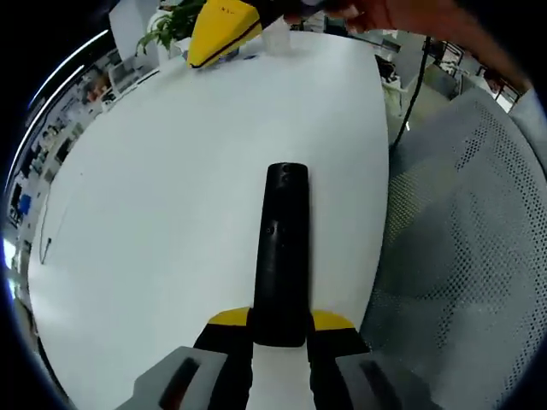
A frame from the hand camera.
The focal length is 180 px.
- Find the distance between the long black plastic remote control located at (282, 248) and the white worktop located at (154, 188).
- 17.4 centimetres.
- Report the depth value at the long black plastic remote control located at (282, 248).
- 11.5 centimetres.
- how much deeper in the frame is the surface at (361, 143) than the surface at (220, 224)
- 4.0 centimetres.
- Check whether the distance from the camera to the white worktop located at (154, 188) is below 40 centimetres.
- Yes.
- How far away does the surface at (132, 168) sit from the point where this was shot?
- 19.3 centimetres.
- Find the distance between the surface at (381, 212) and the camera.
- 15.6 centimetres.
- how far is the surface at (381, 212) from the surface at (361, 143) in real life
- 9.6 centimetres.
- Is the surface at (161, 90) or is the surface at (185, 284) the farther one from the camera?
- The surface at (161, 90).
